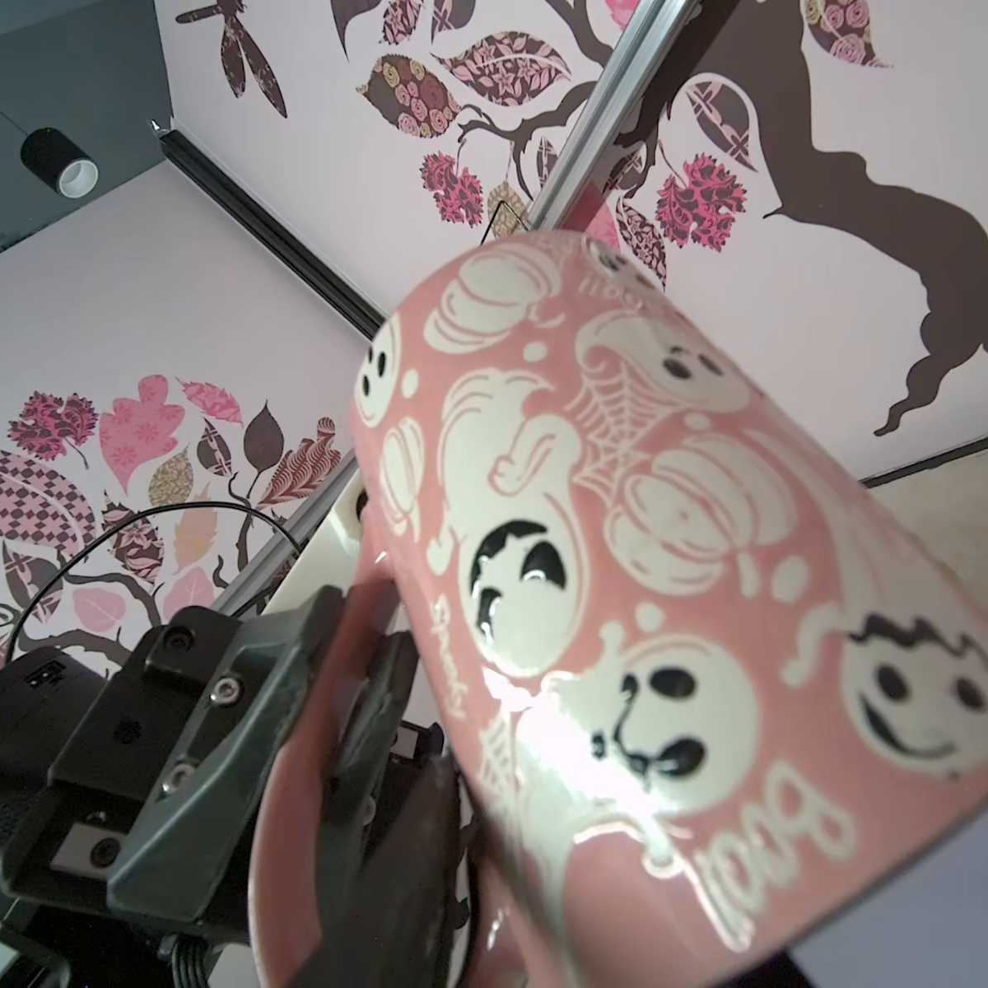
How far is the pink ghost-and-pumpkin mug laterally from where the fingertips are, in millimetres?
Answer:
right 20
Do the fingers need to come up or go down in the wrist cam's view to aim at the pink ghost-and-pumpkin mug?
Answer:
up
